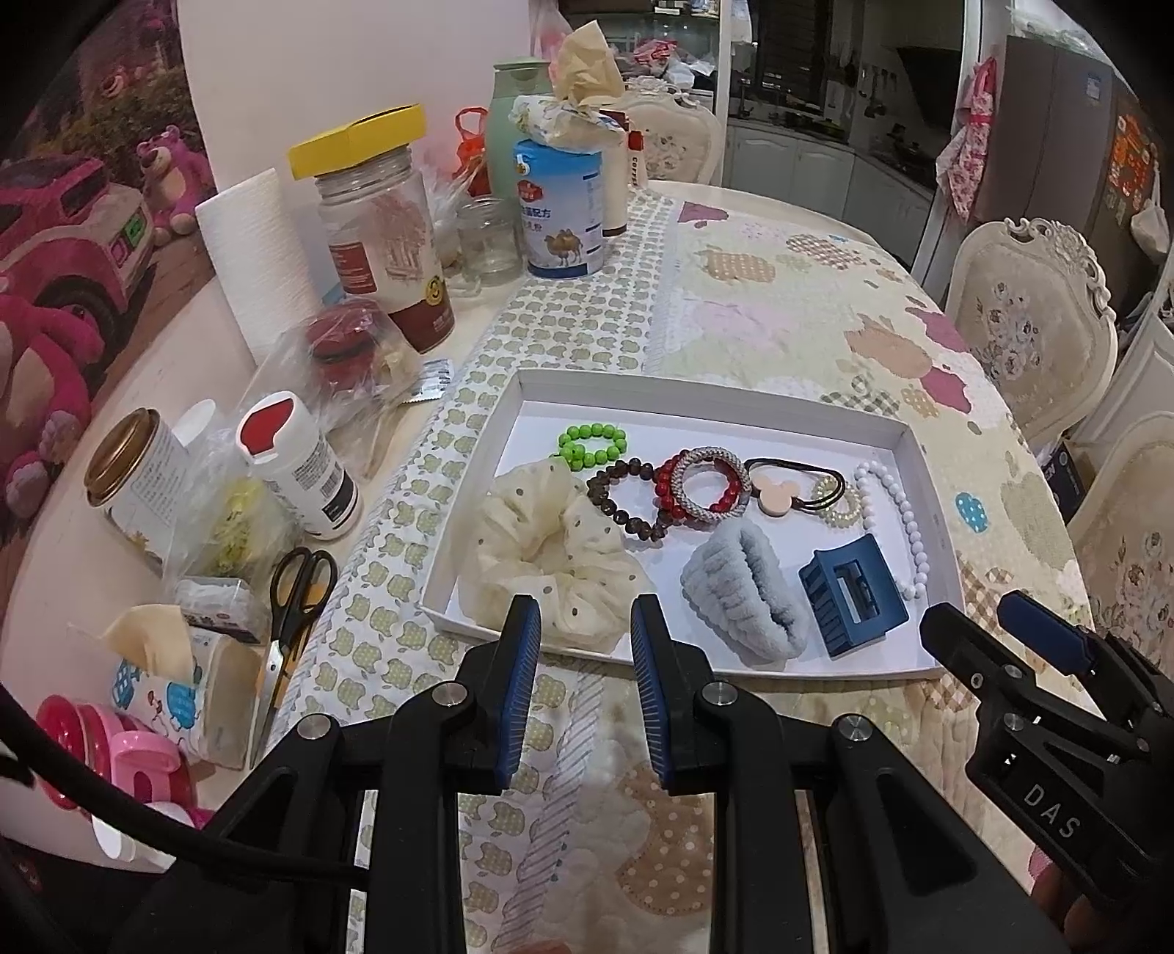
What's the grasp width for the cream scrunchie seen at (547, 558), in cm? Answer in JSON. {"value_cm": 10.6}
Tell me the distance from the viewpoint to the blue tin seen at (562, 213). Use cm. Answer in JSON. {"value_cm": 43.6}
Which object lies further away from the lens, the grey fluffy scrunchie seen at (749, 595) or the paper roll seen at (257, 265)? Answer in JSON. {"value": "paper roll"}
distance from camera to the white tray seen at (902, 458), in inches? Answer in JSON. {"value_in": 12.3}
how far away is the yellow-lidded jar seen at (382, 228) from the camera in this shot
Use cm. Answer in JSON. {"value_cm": 31.6}
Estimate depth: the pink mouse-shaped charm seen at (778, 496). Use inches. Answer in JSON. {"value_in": 11.7}
